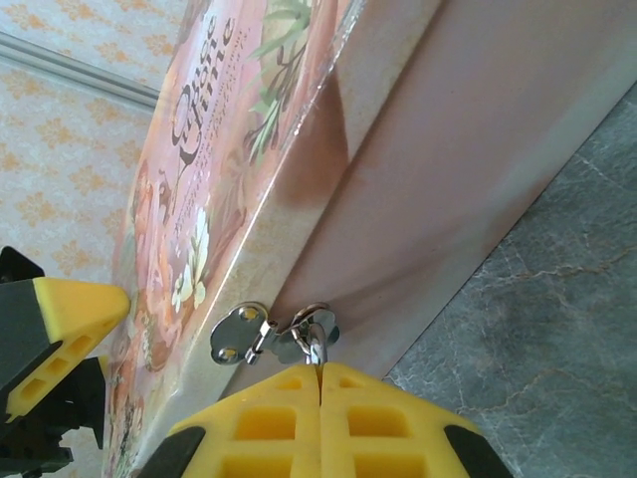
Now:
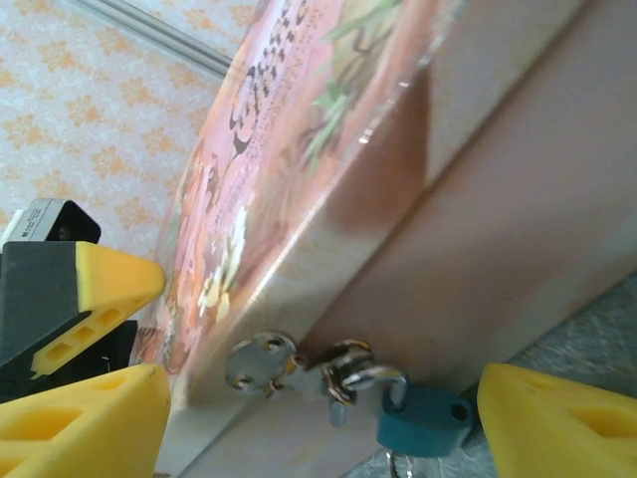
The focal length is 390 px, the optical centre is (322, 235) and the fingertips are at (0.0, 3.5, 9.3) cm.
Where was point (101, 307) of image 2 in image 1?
[71, 335]
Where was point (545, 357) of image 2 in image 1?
[470, 283]
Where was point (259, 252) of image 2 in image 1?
[224, 238]
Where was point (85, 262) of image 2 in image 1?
[46, 295]
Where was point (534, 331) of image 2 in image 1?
[461, 273]
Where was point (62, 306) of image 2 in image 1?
[30, 341]
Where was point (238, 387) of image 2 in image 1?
[223, 360]
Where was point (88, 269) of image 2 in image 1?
[50, 301]
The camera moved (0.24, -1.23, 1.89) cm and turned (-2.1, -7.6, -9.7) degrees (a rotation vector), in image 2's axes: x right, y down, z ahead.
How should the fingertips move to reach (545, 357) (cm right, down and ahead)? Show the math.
In image 1: (470, 283)
Lens distortion: small
With the camera's turn undone = (470, 283) rotated by (2.1, 7.6, 9.7) degrees = (522, 301)
Shift in y = 301 - 357 = -56 px
Pixels from centre = 301 - 235 = 66 px
Depth = (focal length × move down - pixels from centre × move ahead) / shift = (390 × (-1.23) - 66 × 1.89) / (-56) = (-479.7 - 124.74) / (-56) = -604.44 / (-56) = 10.8 cm
Right of the camera = (x - centre x) × depth / focal length = (545 - 322) × 10.8 / 390 = 6.2 cm
Down from the camera = (y - centre y) × depth / focal length = (357 - 235) × 10.8 / 390 = 3.4 cm
From the fingertips = (right, down, depth) - fingertips = (6.2, 3.4, 10.8) - (0.0, 3.5, 9.3) = (6.2, -0.1, 1.5) cm
Is that point where the fingertips would close? no
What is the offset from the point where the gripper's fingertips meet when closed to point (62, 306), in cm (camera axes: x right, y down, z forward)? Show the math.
In image 1: (30, 341)
Lens distortion: small
With the camera's turn undone = (30, 341) rotated by (2.1, 7.6, 9.7) degrees = (94, 276)
Shift in x = 94 - 62 = 32 px
Pixels from centre = 94 - 322 = -228 px
Depth = (focal length × move right - pixels from centre × move ahead) / shift = (390 × 0.24 - (-228) × 1.89) / 32 = (93.6 - (-430.92)) / 32 = 524.52 / 32 = 16.4 cm
Right of the camera ≈ -11.1 cm
Down from the camera ≈ 3.0 cm
From the fingertips = (right, down, depth) - fingertips = (-11.1, 3.0, 16.4) - (0.0, 3.5, 9.3) = (-11.1, -0.5, 7.1) cm
Is that point where the fingertips would close? no
